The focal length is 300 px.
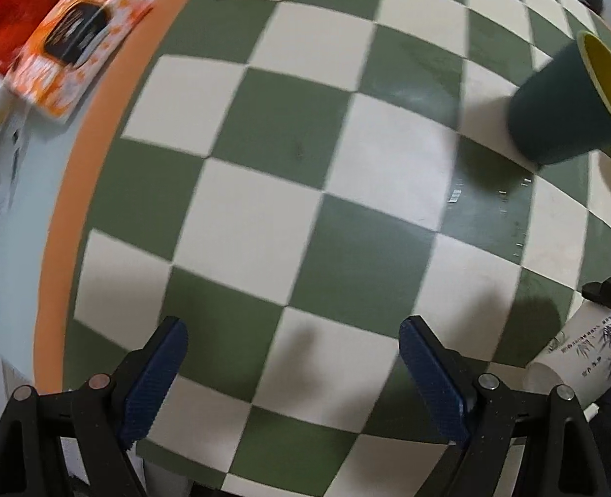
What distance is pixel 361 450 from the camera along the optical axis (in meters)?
0.188

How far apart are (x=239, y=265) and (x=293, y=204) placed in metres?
0.052

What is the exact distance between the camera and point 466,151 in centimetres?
18.9

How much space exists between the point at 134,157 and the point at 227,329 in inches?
5.56

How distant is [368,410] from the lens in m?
0.188

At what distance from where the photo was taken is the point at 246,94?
7.45 inches

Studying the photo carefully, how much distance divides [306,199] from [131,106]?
15.8 centimetres

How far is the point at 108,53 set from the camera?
0.180 m

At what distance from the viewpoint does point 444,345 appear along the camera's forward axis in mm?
189

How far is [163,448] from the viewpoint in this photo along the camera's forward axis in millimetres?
188

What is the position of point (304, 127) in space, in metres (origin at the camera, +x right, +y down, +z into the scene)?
(0.000, -0.080, 0.189)

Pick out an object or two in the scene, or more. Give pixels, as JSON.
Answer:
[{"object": "dark green cup", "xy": [570, 102]}]

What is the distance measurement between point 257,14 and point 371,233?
0.198m

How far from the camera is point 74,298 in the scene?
189mm

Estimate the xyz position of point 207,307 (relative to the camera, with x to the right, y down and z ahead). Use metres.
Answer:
(-0.064, 0.039, 0.189)
